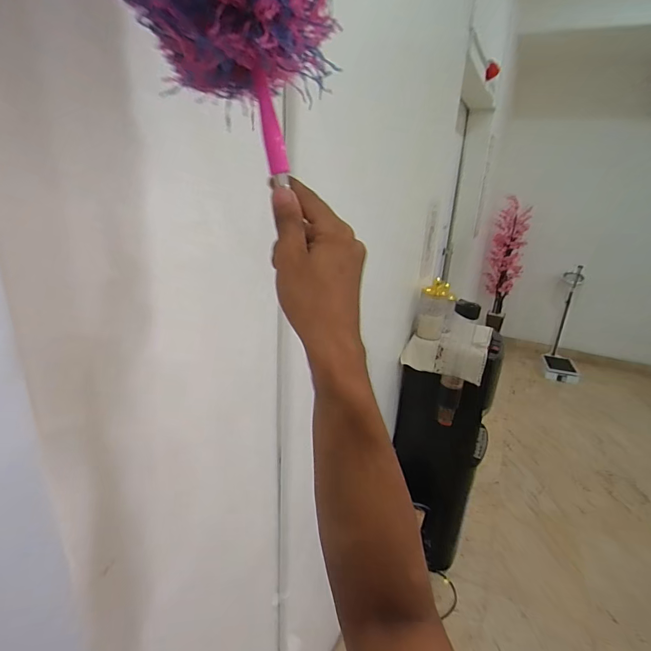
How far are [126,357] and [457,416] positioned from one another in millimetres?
1293

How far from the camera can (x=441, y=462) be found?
1.539 m

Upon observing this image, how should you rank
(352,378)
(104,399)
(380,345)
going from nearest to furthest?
(352,378) → (104,399) → (380,345)

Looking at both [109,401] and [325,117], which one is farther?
[325,117]

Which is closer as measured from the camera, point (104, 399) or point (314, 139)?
point (104, 399)

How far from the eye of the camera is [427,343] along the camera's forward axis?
1492mm

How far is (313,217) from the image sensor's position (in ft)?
0.901

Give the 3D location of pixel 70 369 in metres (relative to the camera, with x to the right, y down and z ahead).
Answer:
(-0.221, 0.039, 0.342)

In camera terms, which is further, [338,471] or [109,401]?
[109,401]

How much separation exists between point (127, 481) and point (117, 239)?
263 millimetres

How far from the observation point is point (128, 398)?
41.8cm

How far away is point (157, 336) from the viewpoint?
0.438 m

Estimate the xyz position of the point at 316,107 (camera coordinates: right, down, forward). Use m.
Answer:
(-0.026, -0.597, 1.076)

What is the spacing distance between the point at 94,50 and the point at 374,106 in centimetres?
97.0

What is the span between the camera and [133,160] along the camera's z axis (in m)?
0.359

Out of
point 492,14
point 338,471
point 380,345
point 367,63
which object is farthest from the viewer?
point 492,14

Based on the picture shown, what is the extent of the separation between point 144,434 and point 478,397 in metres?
1.247

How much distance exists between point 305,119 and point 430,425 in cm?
114.7

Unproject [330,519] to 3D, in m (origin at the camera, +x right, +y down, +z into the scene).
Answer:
(0.004, 0.147, 0.298)

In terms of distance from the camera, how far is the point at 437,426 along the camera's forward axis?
1.499m

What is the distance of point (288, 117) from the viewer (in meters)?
0.547

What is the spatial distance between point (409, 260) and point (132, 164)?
119.5 cm

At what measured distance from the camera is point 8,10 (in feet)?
0.862
